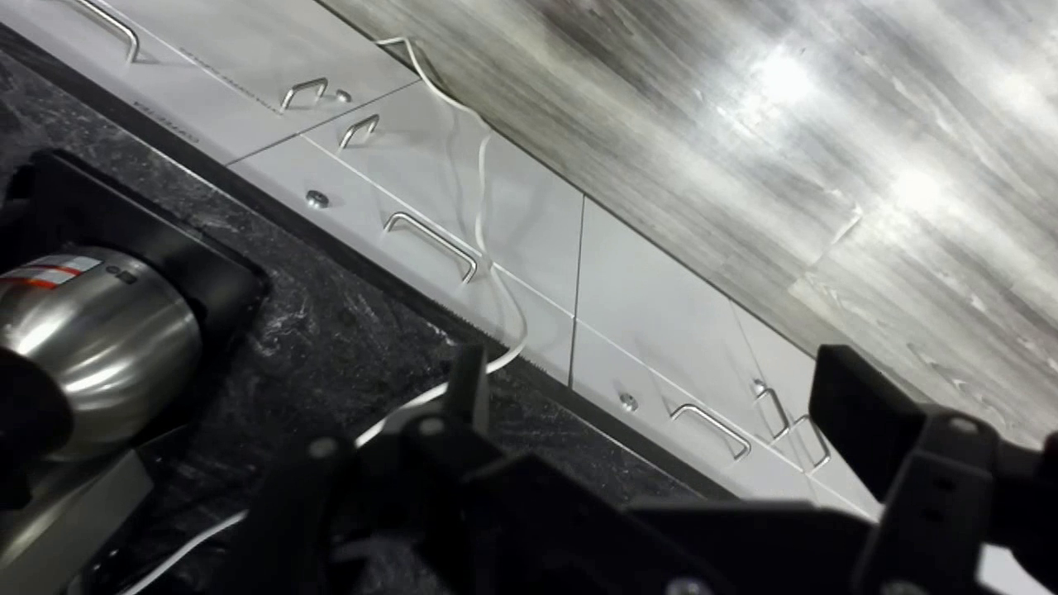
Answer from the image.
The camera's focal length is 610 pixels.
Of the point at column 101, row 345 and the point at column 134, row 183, the point at column 101, row 345 is higher.
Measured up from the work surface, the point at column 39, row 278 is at 9.0 cm.
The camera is 49.6 cm above the work surface.
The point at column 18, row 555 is 17.6 cm above the work surface.
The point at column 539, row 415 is 0.0 cm above the work surface.
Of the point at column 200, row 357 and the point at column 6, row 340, the point at column 200, row 357 is lower.
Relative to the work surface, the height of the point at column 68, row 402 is 13.8 cm.
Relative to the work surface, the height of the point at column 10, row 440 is 18.3 cm.
